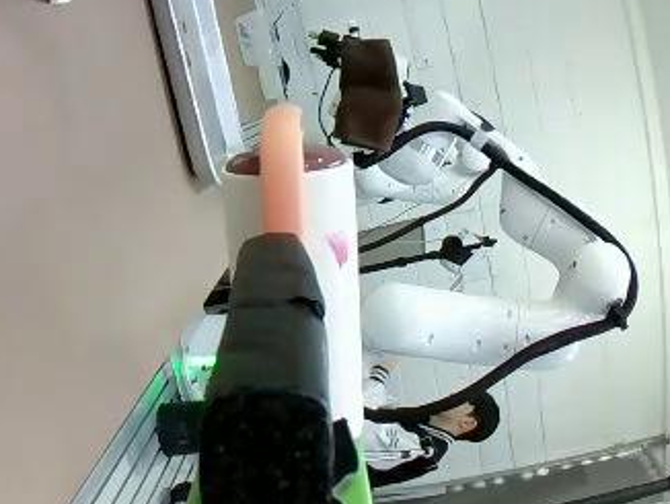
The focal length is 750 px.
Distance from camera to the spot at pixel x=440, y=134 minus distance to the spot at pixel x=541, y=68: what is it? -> about -2.85 meters
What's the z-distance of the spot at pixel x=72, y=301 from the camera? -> about 0.50 meters
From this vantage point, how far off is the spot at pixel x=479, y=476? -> about 4.60 meters
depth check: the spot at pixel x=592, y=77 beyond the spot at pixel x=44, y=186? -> yes
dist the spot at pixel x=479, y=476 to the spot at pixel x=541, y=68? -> about 2.52 meters
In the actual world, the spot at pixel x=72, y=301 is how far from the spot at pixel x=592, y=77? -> about 4.13 meters
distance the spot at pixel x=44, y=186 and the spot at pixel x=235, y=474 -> about 0.44 meters
